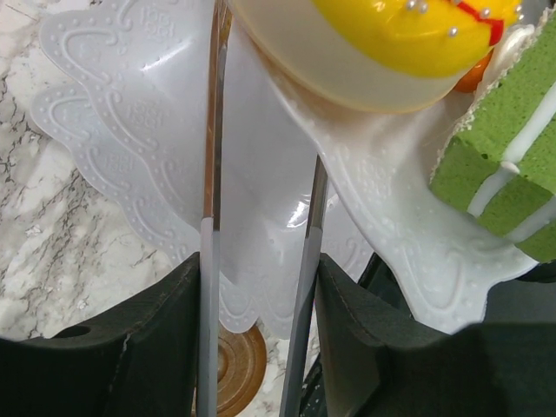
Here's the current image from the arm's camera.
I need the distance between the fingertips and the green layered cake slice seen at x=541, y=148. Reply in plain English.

Distance from the fingertips to the green layered cake slice seen at x=541, y=148: 4.0 in.

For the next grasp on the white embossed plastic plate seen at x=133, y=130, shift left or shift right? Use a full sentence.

To bring the tool in line with the white embossed plastic plate seen at x=133, y=130, nudge it left.

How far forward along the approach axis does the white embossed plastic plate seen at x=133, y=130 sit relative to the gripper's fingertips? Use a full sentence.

The remaining forward travel before the fingers are even with the white embossed plastic plate seen at x=133, y=130 is 2.6 in.

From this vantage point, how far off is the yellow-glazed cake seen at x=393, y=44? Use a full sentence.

From the viewpoint of this photo, the yellow-glazed cake seen at x=393, y=44 is 2.4 in away.

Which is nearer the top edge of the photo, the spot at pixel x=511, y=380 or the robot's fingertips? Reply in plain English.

The robot's fingertips are closer to the top edge than the spot at pixel x=511, y=380.

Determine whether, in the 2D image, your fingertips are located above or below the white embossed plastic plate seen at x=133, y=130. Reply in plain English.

In the 2D image, the fingertips are below the white embossed plastic plate seen at x=133, y=130.

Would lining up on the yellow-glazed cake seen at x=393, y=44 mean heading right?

Yes

